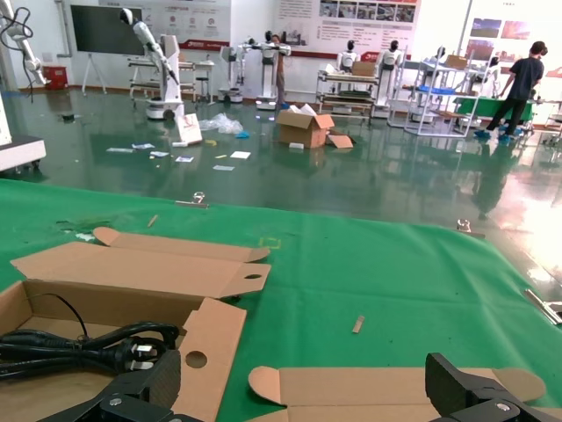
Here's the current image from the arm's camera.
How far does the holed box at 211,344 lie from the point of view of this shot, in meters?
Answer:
0.327 meters
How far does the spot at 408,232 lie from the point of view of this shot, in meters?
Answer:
0.696 meters
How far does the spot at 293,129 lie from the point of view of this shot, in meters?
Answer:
4.067 meters
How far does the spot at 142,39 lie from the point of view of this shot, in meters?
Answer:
3.963 meters
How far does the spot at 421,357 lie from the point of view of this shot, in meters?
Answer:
0.401 meters
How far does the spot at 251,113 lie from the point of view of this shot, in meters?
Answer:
5.320 meters
